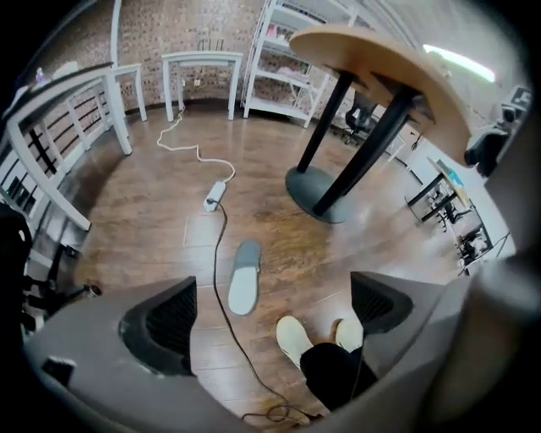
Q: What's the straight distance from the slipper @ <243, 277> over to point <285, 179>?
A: approx. 792 millimeters
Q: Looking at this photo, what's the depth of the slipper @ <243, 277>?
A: approx. 530 millimeters
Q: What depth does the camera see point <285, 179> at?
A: approx. 1031 millimeters
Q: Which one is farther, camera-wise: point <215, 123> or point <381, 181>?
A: point <381, 181>
